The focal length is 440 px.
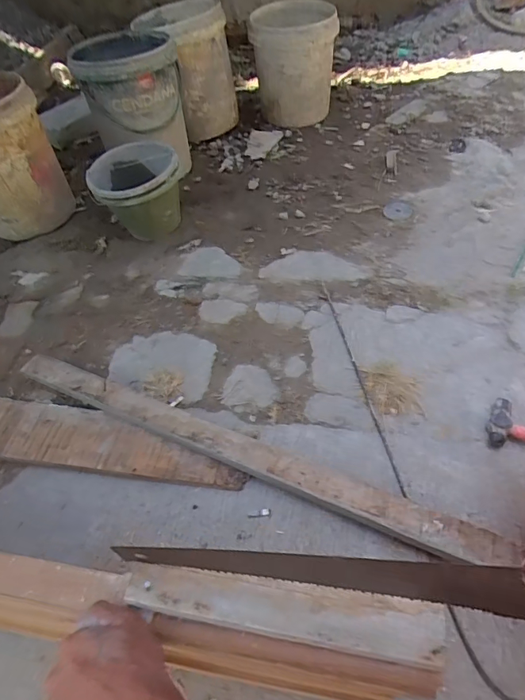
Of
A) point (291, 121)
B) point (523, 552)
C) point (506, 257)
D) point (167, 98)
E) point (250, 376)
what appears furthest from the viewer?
point (291, 121)

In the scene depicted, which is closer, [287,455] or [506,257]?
[287,455]

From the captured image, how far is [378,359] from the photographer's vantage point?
0.895m

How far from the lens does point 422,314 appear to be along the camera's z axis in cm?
97.2

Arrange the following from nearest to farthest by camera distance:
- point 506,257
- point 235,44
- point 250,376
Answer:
point 250,376, point 506,257, point 235,44

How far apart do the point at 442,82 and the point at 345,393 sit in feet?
4.652

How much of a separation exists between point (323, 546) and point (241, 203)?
0.981 meters

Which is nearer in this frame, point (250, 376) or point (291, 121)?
point (250, 376)

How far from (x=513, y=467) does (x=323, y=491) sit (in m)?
0.329

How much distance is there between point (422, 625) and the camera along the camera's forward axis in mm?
401

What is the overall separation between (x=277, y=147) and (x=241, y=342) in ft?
2.777

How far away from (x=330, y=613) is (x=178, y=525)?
0.374 meters

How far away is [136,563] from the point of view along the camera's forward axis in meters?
0.436

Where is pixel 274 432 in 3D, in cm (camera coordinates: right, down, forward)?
(2.3, 15.4, 82.1)

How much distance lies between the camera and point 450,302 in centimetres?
99.7

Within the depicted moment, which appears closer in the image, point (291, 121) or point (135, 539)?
point (135, 539)

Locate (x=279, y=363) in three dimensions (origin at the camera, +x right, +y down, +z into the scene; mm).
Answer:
(35, 29, 921)

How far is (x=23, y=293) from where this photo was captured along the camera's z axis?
110.0cm

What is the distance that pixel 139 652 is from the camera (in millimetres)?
384

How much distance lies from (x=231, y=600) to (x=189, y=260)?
0.898 metres

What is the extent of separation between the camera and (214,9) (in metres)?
1.263

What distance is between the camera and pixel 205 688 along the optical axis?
23.05 inches

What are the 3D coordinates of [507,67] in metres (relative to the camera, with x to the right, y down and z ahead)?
(0.920, -1.060, 1.661)
